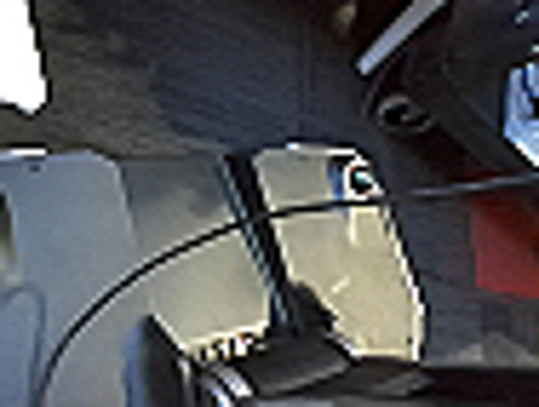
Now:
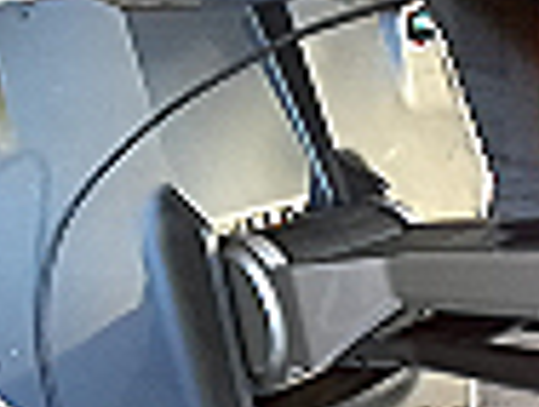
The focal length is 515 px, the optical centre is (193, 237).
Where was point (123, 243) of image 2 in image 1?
[108, 369]
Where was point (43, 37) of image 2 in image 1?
[50, 187]
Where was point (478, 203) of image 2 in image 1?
[411, 331]
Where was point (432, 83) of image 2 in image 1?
[371, 225]
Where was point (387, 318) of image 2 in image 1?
out of view
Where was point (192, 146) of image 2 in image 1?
[169, 279]
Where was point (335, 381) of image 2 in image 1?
out of view
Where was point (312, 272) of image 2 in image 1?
[274, 406]
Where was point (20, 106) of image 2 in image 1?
[27, 246]
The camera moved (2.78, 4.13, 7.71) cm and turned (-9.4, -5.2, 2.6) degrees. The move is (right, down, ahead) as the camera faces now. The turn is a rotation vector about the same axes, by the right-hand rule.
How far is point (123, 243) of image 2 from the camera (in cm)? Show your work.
In image 1: (108, 369)
Lens distortion: small
Corrected for the turn = (108, 369) rotated by (9.4, 5.2, -2.6) degrees = (161, 283)
Disparity in y = 283 - 243 = 40 px
Pixels from centre = 283 - 237 = 46 px
Depth = (focal length * move down - pixels from centre * move ahead) / disparity = (515 * 4.13 - 46 * 7.71) / 40 = (2126.95 - 354.66) / 40 = 1772.29 / 40 = 44.3 cm
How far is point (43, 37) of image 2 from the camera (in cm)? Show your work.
In image 1: (50, 187)
Lens distortion: small
Corrected for the turn = (50, 187) rotated by (9.4, 5.2, -2.6) degrees = (92, 107)
Disparity in y = 107 - 37 = 70 px
Pixels from centre = 107 - 237 = -130 px
Depth = (focal length * move down - pixels from centre * move ahead) / disparity = (515 * 4.13 - (-130) * 7.71) / 70 = (2126.95 - (-1002.3)) / 70 = 3129.25 / 70 = 44.7 cm
